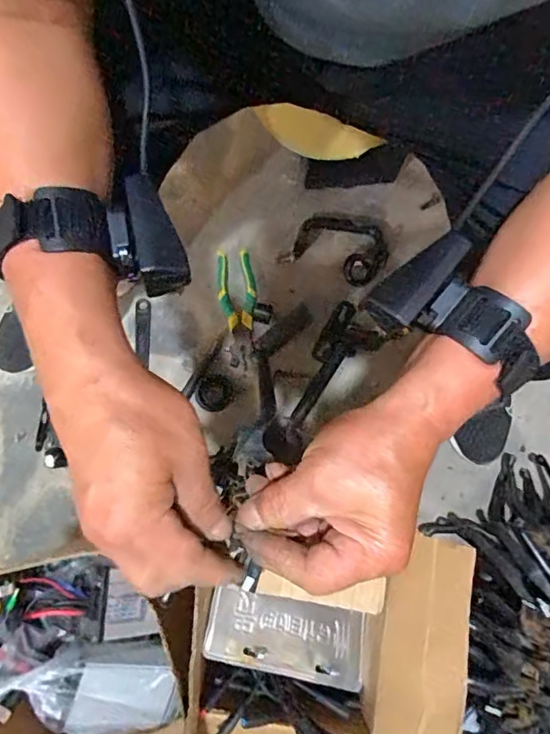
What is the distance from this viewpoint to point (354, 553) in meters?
0.257

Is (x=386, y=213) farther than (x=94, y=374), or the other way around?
(x=386, y=213)

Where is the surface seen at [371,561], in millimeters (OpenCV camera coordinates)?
(49, 99, 260)

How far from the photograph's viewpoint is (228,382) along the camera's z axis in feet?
2.582

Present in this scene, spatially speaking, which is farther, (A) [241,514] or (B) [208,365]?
(B) [208,365]

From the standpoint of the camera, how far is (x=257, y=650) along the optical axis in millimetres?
460

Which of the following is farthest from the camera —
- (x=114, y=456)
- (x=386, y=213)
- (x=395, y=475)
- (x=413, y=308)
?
(x=386, y=213)

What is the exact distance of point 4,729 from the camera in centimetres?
46.3

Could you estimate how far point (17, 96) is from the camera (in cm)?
26.9

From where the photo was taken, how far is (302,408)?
30.86 inches

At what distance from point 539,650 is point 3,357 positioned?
80.0 cm

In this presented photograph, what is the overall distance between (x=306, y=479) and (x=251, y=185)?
696mm

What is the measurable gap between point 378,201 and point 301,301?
0.729 feet

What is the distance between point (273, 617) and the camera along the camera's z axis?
47.9cm

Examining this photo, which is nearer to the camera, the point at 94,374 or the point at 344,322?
the point at 94,374

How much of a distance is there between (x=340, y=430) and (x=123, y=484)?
0.378 ft

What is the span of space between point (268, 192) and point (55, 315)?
674mm

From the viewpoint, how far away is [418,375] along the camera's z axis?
29.1 cm

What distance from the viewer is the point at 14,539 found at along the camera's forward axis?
74.9 centimetres

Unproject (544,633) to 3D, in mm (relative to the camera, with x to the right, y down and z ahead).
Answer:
(307, 302, 582)

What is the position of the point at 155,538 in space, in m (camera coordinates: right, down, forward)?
(-0.057, 0.081, 0.243)

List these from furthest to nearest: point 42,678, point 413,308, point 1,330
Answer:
point 1,330 > point 42,678 > point 413,308
